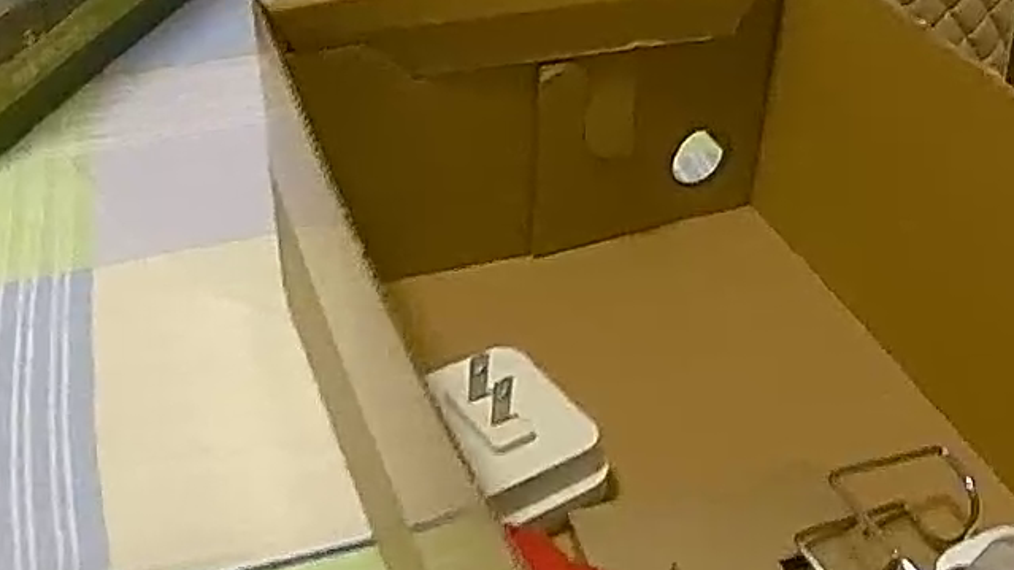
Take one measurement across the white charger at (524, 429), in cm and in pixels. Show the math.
True size ≈ 5.9 cm
Edge pixels: (483, 350), (567, 512)
Size in pixels = √((567 − 483)² + (512 − 350)²) = 182 px
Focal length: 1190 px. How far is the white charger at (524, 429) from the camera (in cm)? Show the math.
Depth = focal length × true size / size in pixels = 1190 × 5.9 / 182 = 38.6 cm
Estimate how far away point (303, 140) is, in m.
0.307
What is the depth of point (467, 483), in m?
0.208
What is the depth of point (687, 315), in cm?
44.9
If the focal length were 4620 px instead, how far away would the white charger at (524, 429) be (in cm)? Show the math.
Depth = focal length × true size / size in pixels = 4620 × 5.9 / 182 = 149.8 cm
